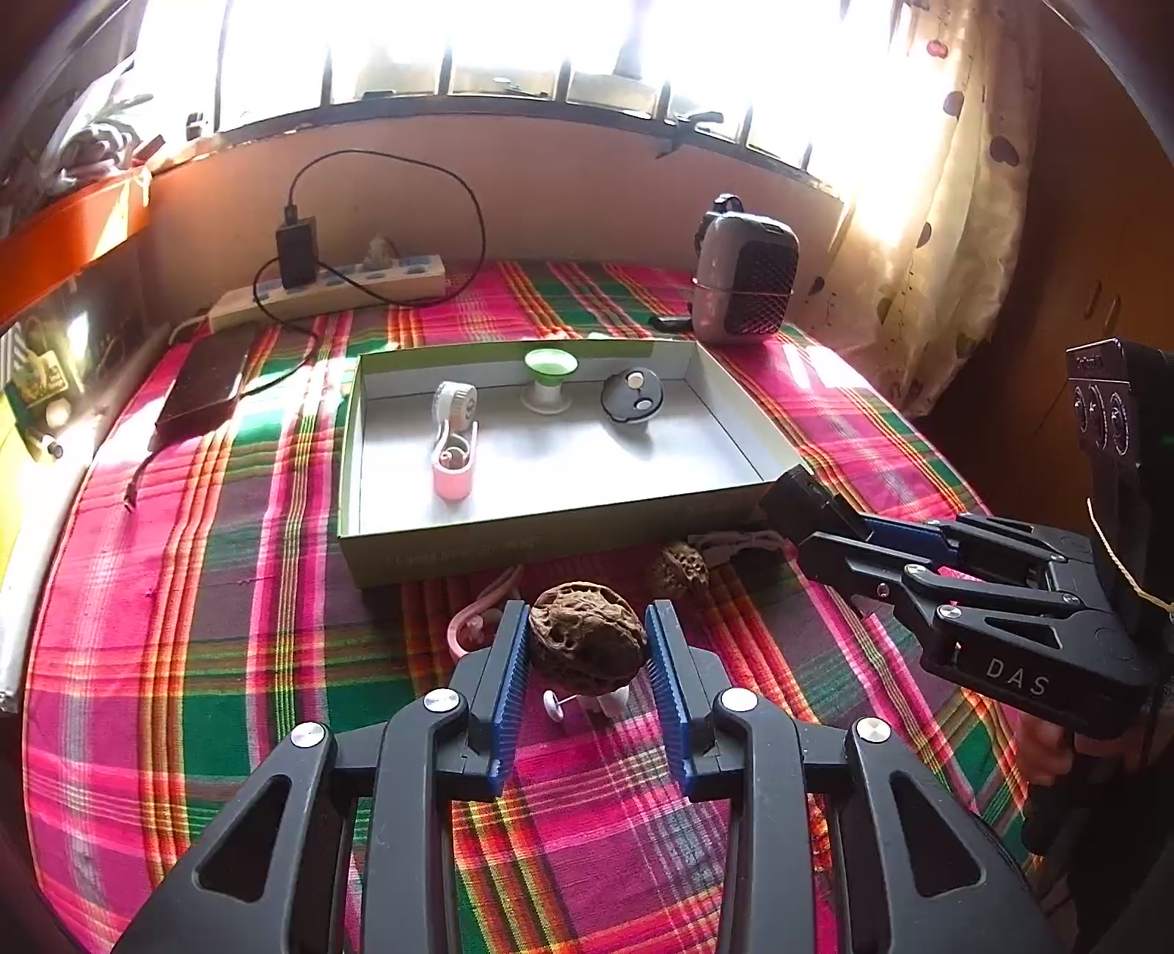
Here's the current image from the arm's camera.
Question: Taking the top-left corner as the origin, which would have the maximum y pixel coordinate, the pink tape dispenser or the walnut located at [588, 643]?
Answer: The walnut

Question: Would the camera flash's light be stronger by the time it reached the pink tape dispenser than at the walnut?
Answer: No

